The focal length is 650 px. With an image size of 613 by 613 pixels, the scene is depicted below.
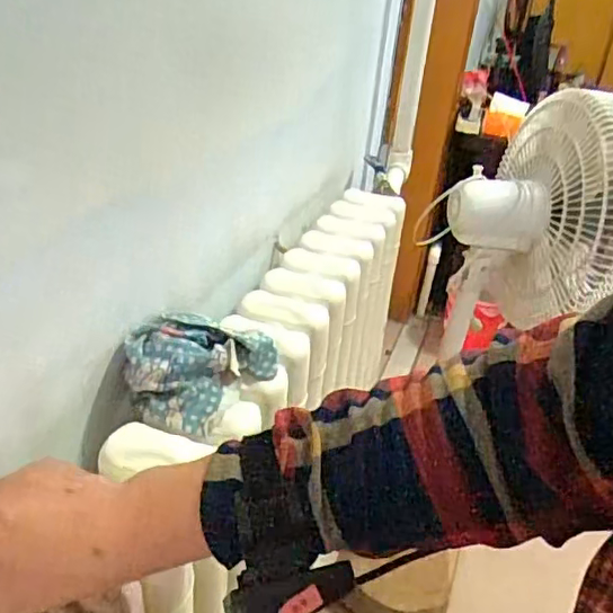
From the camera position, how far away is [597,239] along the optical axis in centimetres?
93.2

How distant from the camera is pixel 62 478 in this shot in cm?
37.2

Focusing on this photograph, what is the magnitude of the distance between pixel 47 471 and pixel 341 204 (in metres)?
0.636

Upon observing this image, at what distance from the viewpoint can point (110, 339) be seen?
1.708 ft

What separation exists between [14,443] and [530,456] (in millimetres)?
324

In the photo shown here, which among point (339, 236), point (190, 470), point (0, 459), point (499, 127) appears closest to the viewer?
point (190, 470)

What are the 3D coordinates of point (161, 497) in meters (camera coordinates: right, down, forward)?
(-0.079, 0.104, 0.355)

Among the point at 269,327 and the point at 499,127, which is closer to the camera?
the point at 269,327

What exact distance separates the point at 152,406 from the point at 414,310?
6.843ft

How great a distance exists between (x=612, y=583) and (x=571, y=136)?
916 mm

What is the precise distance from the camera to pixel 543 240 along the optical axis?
1080 mm

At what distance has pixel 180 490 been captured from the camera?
354 millimetres

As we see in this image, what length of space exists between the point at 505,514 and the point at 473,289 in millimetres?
836

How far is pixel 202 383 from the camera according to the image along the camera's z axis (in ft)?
1.734

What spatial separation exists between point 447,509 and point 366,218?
627 millimetres

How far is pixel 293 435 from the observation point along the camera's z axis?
35.5cm

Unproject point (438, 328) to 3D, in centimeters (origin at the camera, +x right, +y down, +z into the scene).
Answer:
(52.2, 8.7, 256.4)

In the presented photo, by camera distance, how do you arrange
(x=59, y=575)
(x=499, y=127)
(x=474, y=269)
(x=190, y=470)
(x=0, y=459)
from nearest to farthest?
(x=59, y=575)
(x=190, y=470)
(x=0, y=459)
(x=474, y=269)
(x=499, y=127)

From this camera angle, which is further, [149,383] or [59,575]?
[149,383]

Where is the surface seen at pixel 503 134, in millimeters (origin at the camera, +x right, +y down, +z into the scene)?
(708, -619, 2344)

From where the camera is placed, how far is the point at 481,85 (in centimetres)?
235.2

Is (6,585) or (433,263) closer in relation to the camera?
(6,585)

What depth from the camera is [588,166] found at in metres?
1.007
